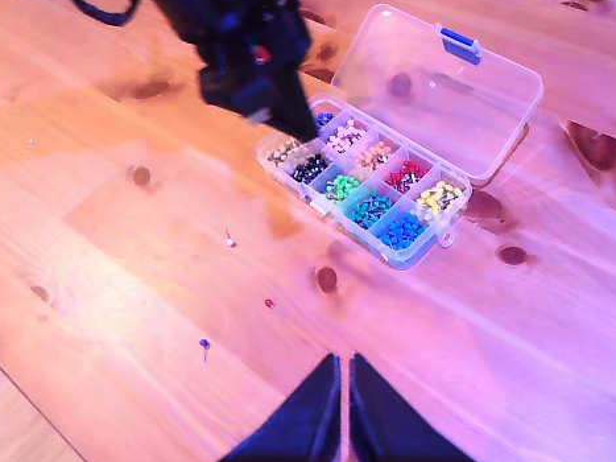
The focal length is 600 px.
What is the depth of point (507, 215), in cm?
33.5
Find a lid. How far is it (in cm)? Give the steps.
Position in the image: (453, 95)
Endpoints: (352, 44), (519, 135)
Size in the image = √((519 - 352)² + (135 - 44)²) = 190 px
Physical size ≈ 12.3 cm
Depth = focal length · physical size / size in the image = 600 · 12.3 / 190 = 38.8 cm
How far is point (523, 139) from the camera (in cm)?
36.2
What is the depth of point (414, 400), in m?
0.290
